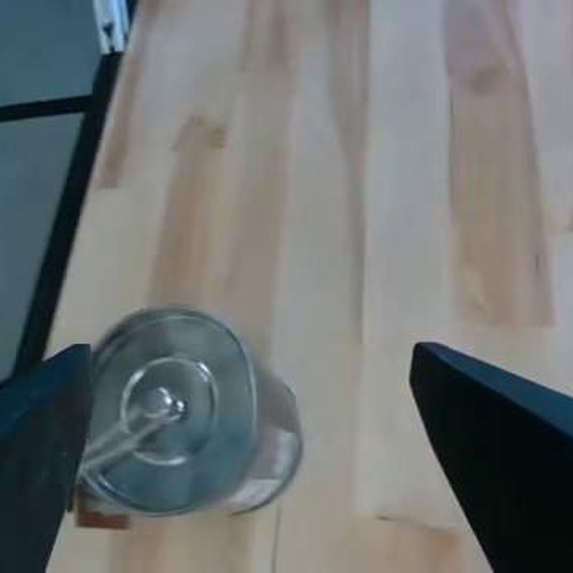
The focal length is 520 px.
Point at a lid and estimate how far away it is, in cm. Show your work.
Position in the image: (172, 350)
Edges: (172, 307), (172, 513)
Size in pixels = 513 - 307 = 206 px
Physical size ≈ 7.2 cm
Depth = focal length * physical size / size in pixels = 520 * 7.2 / 206 = 18.2 cm
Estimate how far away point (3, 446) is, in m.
0.068
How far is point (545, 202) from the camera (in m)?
0.262
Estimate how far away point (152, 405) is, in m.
0.187
